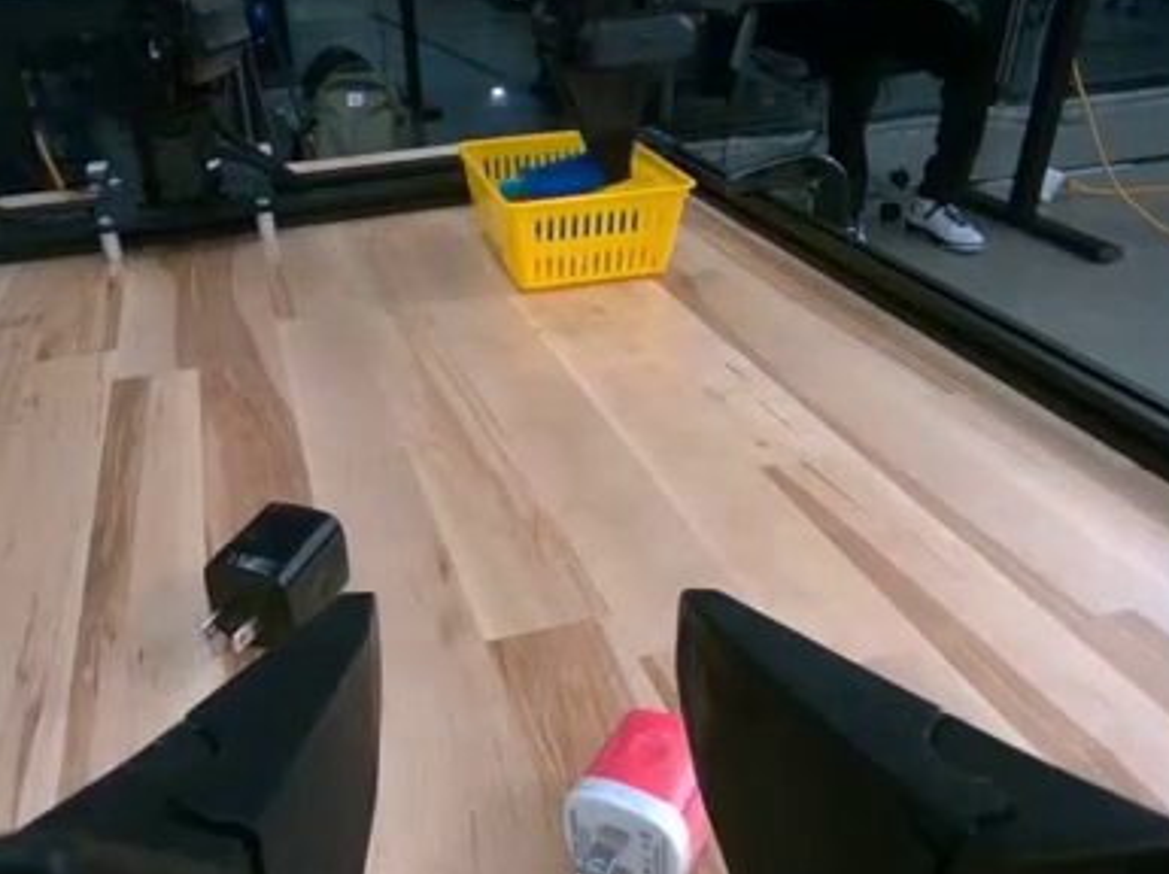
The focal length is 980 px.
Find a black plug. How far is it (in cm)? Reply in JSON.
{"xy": [274, 575], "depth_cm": 30.9}
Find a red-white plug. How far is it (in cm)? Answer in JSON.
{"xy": [633, 808], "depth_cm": 22.0}
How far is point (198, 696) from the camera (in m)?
0.310
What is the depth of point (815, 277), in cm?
59.4
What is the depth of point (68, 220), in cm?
72.0
